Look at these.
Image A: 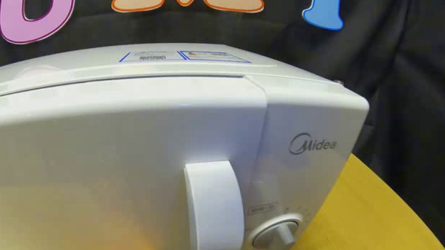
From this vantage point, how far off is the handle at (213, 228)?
80 millimetres
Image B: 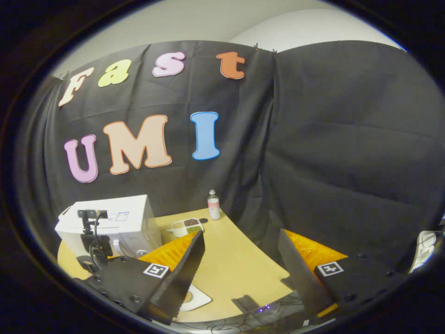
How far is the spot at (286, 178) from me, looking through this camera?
797 millimetres
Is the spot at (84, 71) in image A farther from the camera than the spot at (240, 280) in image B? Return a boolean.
False
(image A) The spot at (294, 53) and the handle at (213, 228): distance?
609 millimetres
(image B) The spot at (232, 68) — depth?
827 millimetres
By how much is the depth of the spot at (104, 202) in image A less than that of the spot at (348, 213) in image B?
373 millimetres
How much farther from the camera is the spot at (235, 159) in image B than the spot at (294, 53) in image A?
321 millimetres
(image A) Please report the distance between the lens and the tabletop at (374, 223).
299 millimetres
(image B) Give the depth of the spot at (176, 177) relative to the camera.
821 millimetres
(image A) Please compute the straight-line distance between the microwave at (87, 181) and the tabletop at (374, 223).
423 millimetres
